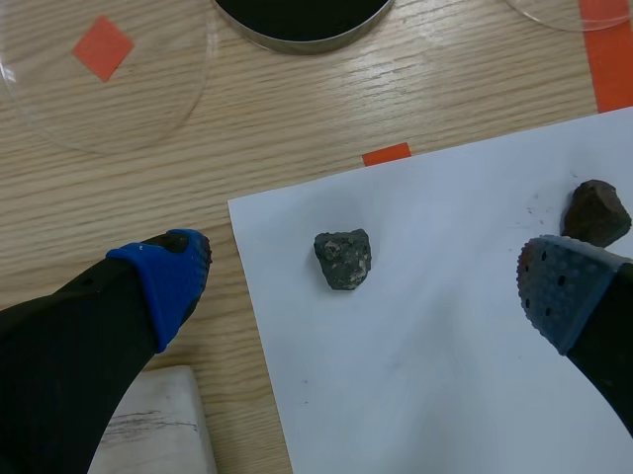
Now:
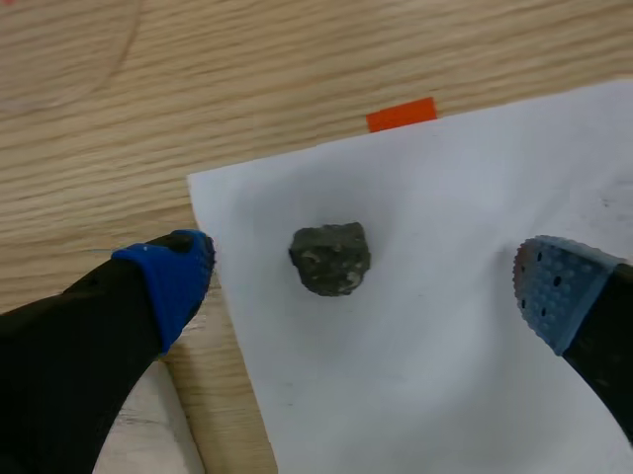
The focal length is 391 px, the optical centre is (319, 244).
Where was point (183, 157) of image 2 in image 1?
[226, 187]
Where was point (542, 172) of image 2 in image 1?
[486, 191]
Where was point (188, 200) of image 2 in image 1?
[227, 220]
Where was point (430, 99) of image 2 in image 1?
[405, 144]
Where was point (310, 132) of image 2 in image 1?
[323, 167]
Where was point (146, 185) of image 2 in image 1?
[194, 209]
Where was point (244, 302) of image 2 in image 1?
[268, 305]
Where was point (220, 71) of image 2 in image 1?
[258, 126]
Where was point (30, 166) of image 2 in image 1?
[96, 197]
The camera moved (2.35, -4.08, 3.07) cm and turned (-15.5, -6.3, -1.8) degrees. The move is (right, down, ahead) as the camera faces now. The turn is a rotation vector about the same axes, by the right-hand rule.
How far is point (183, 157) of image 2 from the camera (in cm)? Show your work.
Same point in image 1: (226, 187)
Lens distortion: small
With the camera's turn undone = (226, 187) rotated by (15.5, 6.3, 1.8) degrees = (269, 71)
Disparity in x = 269 - 183 = 86 px
Pixels from centre = 269 - 319 = -50 px
Depth = (focal length * move right - pixels from centre * move ahead) / disparity = (391 * 2.35 - (-50) * 3.07) / 86 = (918.85 - (-153.5)) / 86 = 1072.35 / 86 = 12.5 cm
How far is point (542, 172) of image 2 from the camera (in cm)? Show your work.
Same point in image 1: (486, 191)
Lens distortion: small
With the camera's turn undone = (486, 191) rotated by (15.5, 6.3, 1.8) degrees = (559, 76)
Disparity in y = 76 - 172 = -96 px
Pixels from centre = 76 - 244 = -168 px
Depth = (focal length * move down - pixels from centre * move ahead) / disparity = (391 * (-4.08) - (-168) * 3.07) / (-96) = (-1595.28 - (-515.76)) / (-96) = -1079.52 / (-96) = 11.2 cm
